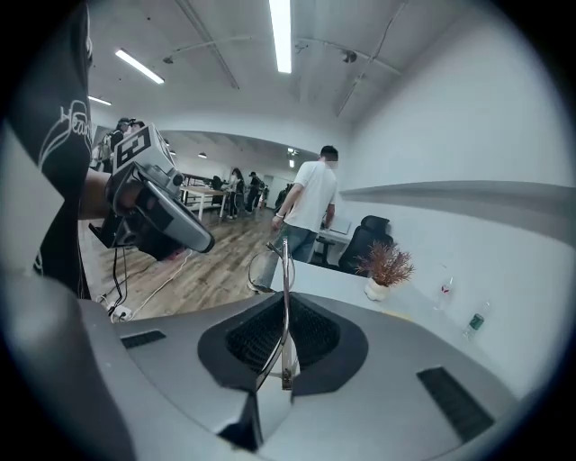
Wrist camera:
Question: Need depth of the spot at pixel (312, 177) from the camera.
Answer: 1.16 metres

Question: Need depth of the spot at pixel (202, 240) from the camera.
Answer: 0.14 metres

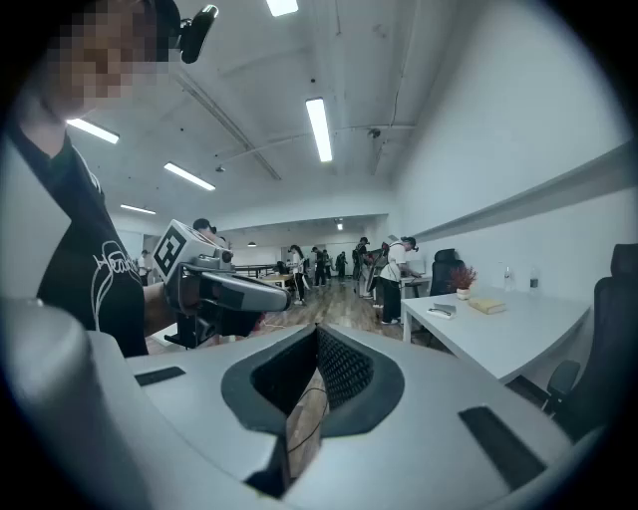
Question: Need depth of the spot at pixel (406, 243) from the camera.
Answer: 2.25 metres

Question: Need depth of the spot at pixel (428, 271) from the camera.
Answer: 2.24 metres

